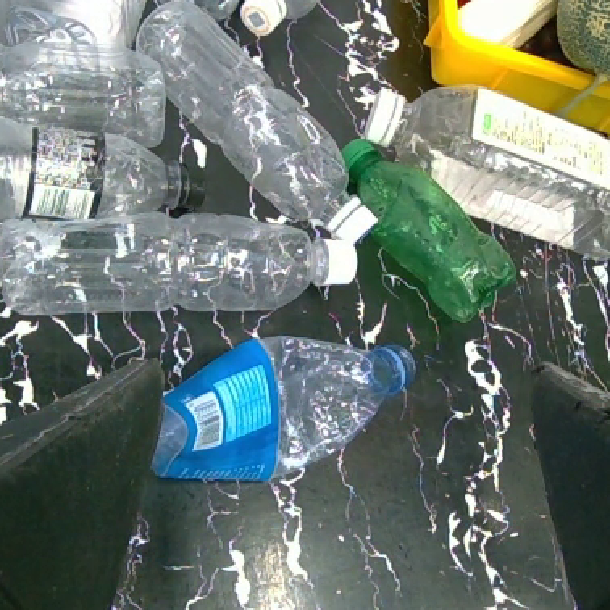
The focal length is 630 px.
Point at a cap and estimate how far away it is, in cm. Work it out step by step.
Location: (386, 110)
Opposite edges: (374, 141), (395, 92)
Size in the image = sqrt((395 - 374)^2 + (141 - 92)^2) = 53 px
True size: about 3.9 cm
Distance from the camera = focal length * true size / size in the image = 630 * 3.9 / 53 = 46.4 cm
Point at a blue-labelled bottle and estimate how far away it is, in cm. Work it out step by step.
Location: (281, 401)
Opposite edges: (281, 474), (285, 335)
Size in the image = sqrt((285 - 281)^2 + (474 - 335)^2) = 139 px
True size: about 8.4 cm
Distance from the camera = focal length * true size / size in the image = 630 * 8.4 / 139 = 38.1 cm
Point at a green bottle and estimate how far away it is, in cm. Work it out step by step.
Location: (430, 234)
Opposite edges: (344, 150), (493, 299)
Size in the image = sqrt((493 - 344)^2 + (299 - 150)^2) = 211 px
True size: about 16.0 cm
Distance from the camera = focal length * true size / size in the image = 630 * 16.0 / 211 = 47.8 cm
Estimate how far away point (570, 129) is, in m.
0.481
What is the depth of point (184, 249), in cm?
37.4
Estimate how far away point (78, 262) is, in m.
0.352
